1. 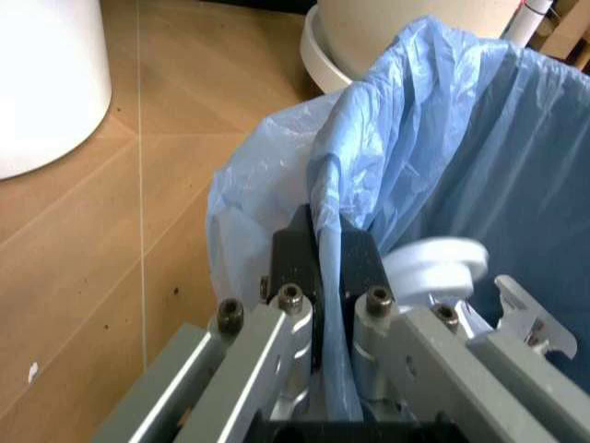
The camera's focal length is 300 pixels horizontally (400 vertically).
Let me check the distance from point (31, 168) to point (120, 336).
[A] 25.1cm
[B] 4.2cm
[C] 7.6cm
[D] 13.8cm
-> A
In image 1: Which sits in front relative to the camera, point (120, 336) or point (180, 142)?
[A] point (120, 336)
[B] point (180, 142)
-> A
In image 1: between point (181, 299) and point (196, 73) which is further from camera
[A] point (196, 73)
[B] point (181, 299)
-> A
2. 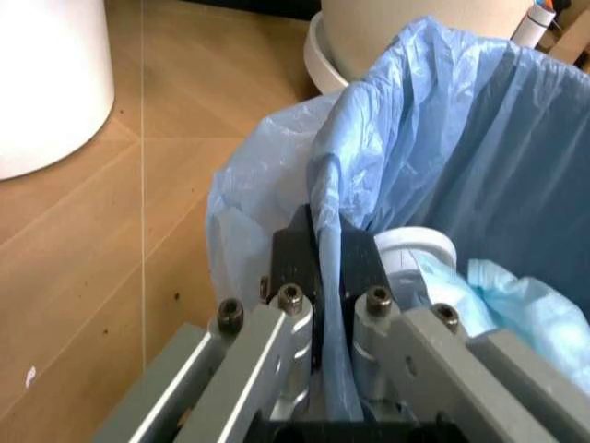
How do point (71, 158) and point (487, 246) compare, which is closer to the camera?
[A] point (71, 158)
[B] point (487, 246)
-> B
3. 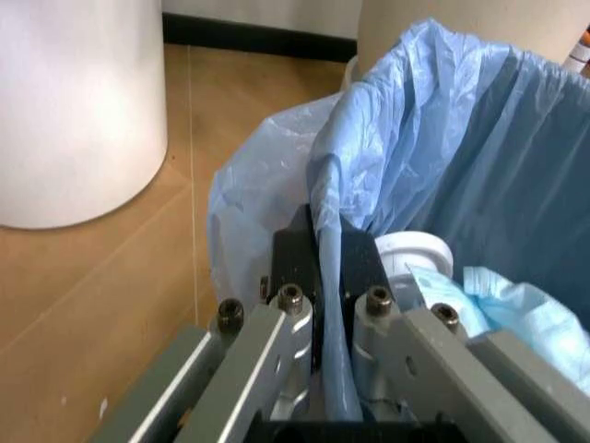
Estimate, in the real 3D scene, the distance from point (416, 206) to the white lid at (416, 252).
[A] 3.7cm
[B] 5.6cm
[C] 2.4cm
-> C
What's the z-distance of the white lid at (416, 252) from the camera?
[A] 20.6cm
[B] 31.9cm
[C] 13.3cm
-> A
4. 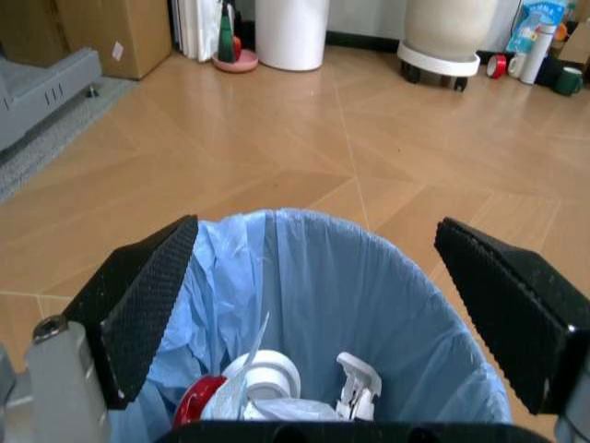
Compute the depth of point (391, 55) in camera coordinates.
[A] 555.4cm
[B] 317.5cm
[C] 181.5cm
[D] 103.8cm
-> C
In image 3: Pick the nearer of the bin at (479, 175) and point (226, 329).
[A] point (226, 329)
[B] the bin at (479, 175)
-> A
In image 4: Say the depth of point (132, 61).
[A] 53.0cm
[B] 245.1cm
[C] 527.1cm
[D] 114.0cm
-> D
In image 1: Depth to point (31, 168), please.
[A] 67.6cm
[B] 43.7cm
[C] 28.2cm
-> B
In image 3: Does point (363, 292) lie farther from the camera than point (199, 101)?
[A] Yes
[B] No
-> B
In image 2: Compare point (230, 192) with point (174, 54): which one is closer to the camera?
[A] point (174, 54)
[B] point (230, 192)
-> B
